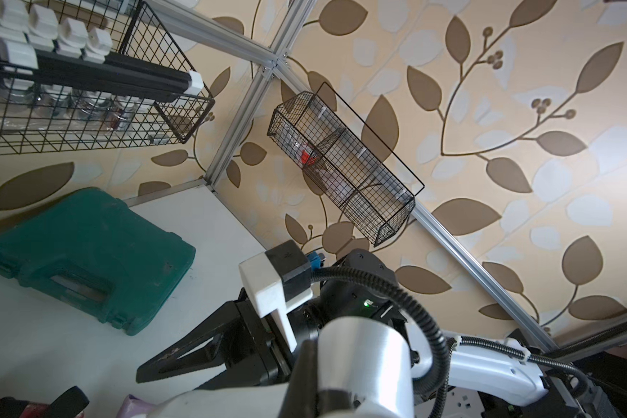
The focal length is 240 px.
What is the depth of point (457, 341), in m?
0.312
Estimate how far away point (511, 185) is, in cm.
55.6
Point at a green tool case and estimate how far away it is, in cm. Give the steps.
Location: (87, 252)
Opposite edges: (66, 302), (114, 198)
Span in pixels = √((114 - 66)² + (302 - 198)²) = 115 px
Actual span ≈ 20.0 cm
Distance = focal length · actual span / span in pixels = 240 · 20.0 / 115 = 41.7 cm
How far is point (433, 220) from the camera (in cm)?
61.6
